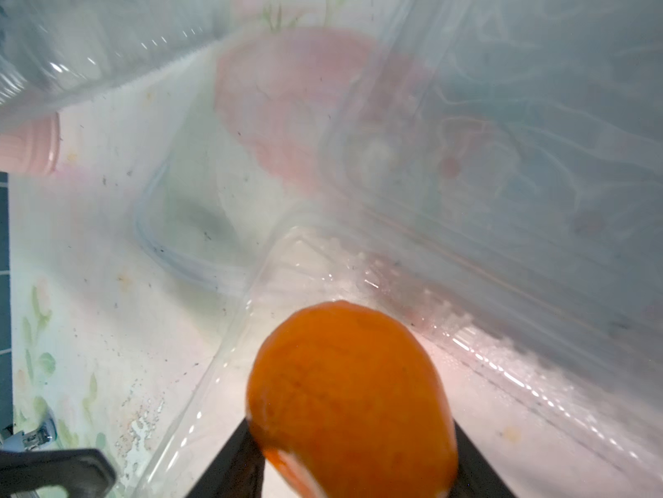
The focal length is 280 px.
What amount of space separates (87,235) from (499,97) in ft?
1.139

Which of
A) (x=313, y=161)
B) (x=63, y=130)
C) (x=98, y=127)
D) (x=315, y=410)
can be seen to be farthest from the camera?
(x=63, y=130)

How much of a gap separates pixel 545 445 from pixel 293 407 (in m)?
0.107

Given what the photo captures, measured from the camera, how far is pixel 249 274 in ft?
0.577

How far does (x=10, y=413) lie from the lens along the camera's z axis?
0.441m

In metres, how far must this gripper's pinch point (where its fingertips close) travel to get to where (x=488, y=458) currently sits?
0.073

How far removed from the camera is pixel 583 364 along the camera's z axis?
9.8 cm

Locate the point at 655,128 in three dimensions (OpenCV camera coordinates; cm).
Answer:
(10.4, -3.6, 8.8)

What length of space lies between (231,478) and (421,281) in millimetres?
95

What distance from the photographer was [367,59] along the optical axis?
133mm

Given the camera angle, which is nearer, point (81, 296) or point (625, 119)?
point (625, 119)

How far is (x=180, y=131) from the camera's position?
201mm

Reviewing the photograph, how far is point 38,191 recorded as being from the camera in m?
0.327

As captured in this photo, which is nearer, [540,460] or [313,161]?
[540,460]

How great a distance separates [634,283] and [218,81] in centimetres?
22.3

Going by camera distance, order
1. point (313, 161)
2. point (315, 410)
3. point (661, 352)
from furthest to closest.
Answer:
point (313, 161)
point (661, 352)
point (315, 410)

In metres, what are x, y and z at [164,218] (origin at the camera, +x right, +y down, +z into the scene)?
(-0.126, -0.021, 0.216)

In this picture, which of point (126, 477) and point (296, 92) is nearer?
point (296, 92)

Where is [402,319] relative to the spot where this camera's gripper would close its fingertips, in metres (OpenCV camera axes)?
(0.030, -0.022, 0.036)

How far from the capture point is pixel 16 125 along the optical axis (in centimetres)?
26.9

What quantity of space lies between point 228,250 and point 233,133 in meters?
0.068

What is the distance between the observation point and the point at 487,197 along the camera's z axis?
0.111m

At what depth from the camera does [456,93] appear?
115mm

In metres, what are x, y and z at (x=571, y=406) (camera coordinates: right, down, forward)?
(0.090, 0.055, 0.100)

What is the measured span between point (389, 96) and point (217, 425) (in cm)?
22.3

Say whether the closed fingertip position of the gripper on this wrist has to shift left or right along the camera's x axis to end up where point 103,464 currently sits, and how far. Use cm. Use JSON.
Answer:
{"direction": "left", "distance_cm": 9.0}

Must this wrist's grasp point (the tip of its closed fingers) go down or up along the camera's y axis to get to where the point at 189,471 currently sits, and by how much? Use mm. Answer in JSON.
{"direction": "down", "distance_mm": 110}
